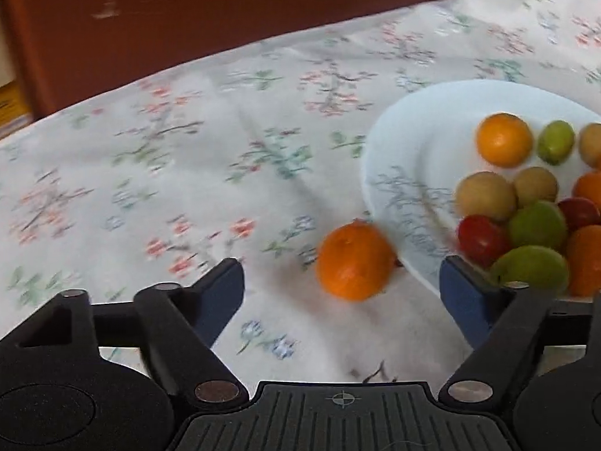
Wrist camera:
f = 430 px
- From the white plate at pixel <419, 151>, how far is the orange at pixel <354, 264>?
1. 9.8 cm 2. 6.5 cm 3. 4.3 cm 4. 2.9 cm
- 1. 9.8 cm
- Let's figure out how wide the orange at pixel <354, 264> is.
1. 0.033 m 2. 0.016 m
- 1. 0.033 m
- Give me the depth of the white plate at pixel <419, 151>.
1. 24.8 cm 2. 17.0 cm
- 1. 24.8 cm
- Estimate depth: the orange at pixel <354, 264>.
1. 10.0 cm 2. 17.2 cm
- 2. 17.2 cm
